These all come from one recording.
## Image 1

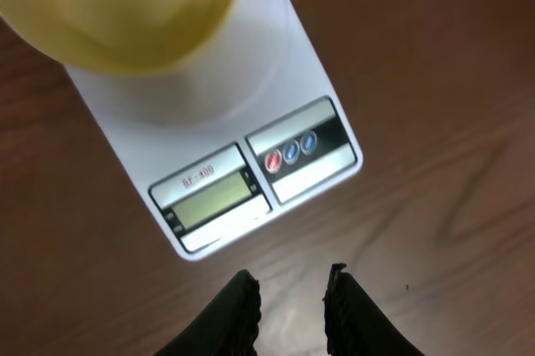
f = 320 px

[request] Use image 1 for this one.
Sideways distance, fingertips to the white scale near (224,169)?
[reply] left: 4.8 cm
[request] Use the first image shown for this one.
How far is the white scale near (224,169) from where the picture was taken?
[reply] ~22.1 cm
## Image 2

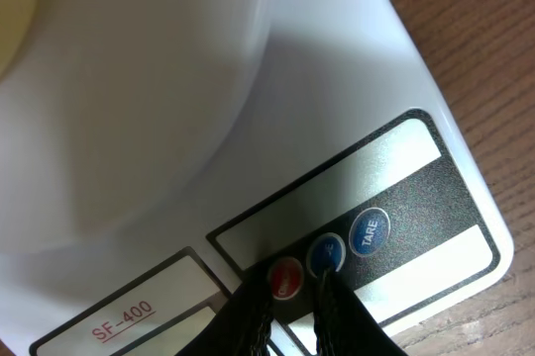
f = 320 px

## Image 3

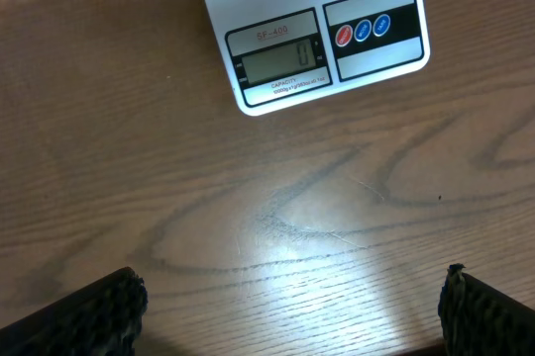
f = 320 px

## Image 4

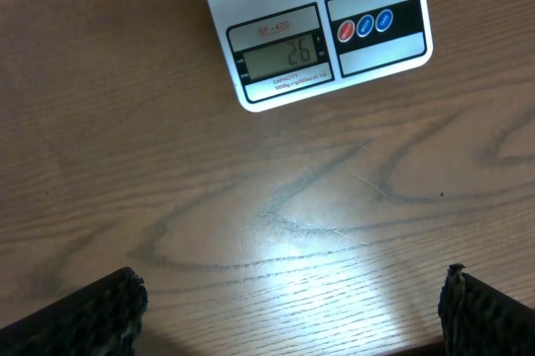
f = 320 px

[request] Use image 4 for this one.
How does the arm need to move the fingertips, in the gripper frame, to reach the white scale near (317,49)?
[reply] right: 1.7 cm; up: 5.4 cm; forward: 18.1 cm
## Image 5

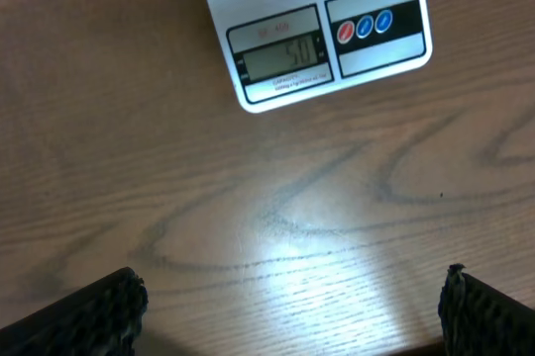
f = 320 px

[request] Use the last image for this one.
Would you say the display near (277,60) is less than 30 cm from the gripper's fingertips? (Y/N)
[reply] Y
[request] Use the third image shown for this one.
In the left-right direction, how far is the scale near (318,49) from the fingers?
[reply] right: 1.7 cm
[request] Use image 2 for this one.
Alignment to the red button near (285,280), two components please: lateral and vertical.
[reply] left: 0.2 cm; up: 0.3 cm
